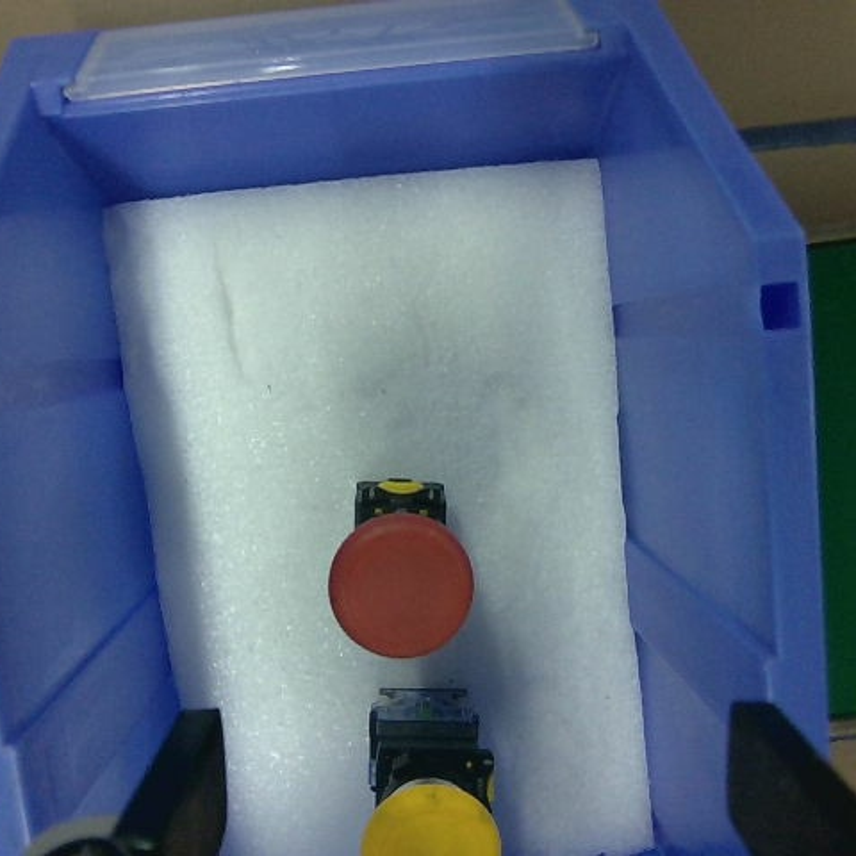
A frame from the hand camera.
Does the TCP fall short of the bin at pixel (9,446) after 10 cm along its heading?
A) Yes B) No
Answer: B
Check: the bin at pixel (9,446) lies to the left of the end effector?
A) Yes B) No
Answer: A
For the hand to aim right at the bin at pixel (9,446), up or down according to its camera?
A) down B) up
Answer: B
